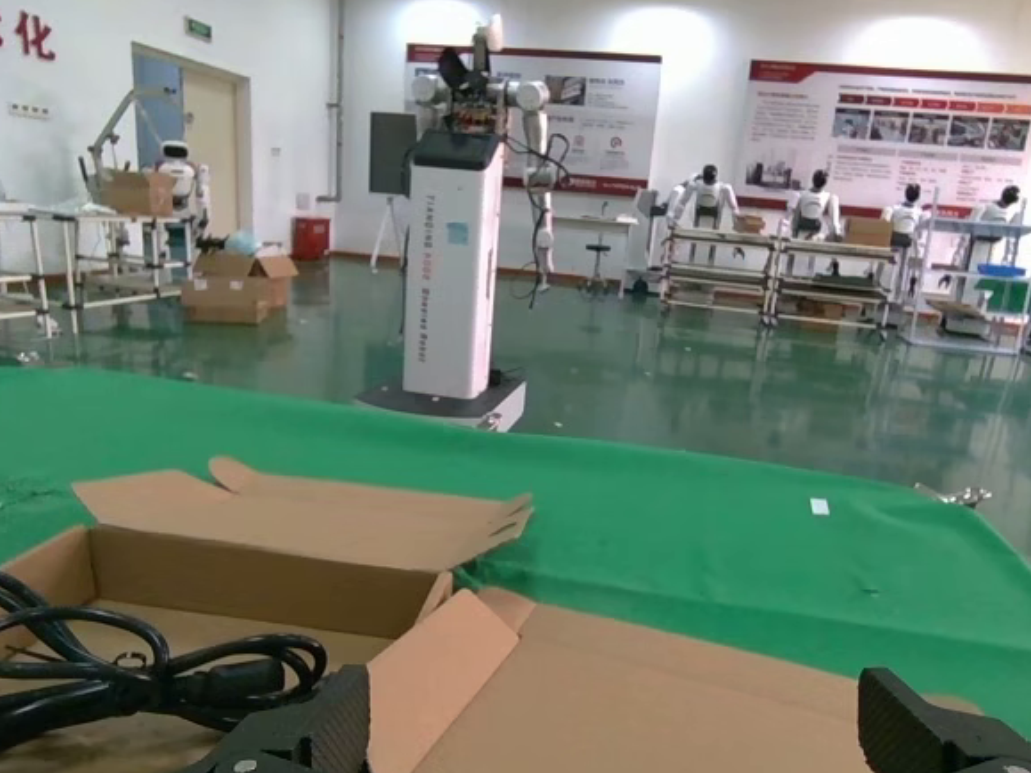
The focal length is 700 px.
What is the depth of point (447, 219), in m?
2.46
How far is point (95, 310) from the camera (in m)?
4.61
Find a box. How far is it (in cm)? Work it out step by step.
Position in the image: (143, 195)
Edge pixels: (138, 171), (138, 216)
Span in the image = 216 − 171 = 45 px
True span ≈ 28.7 cm
Distance from the camera = focal length × true span / span in the image = 700 × 28.7 / 45 = 446.4 cm
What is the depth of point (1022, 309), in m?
5.20
